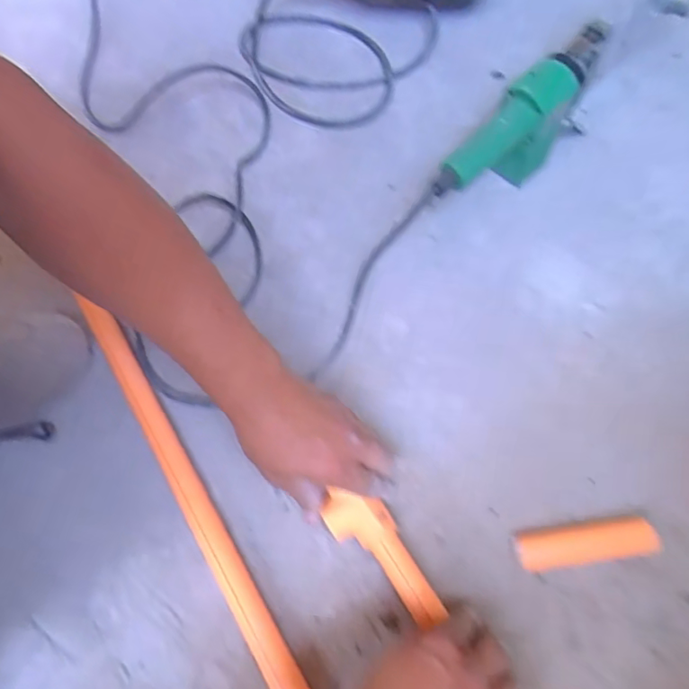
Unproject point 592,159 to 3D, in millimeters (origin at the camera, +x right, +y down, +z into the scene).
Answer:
(284, -212, 607)

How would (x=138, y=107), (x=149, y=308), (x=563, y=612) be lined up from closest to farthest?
(x=149, y=308) → (x=563, y=612) → (x=138, y=107)

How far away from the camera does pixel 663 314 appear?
530mm

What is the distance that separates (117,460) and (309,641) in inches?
9.31

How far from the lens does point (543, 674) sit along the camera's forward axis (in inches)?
16.37

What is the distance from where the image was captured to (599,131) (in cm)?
62.5

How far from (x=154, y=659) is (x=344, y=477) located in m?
0.22

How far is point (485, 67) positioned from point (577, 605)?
0.62 metres

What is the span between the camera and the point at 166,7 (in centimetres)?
78.3

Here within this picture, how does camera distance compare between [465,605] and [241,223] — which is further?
[241,223]

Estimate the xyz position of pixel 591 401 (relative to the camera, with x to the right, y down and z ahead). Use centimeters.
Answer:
(23.1, 5.3, 49.4)

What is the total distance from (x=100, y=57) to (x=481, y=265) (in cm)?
59.1

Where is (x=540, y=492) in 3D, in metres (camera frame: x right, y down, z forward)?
(0.176, 0.133, 0.475)

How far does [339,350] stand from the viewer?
0.54 meters

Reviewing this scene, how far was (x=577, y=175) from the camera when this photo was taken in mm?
593

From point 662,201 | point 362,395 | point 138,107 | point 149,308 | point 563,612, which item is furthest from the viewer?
point 138,107

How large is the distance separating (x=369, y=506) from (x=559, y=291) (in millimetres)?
296

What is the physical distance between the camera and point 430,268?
56.3cm

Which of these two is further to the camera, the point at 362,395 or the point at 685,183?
the point at 685,183

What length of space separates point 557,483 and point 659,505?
8.4cm

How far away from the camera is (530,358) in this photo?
51.9 centimetres

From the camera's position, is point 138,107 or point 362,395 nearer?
point 362,395

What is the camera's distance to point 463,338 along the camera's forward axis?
534 mm
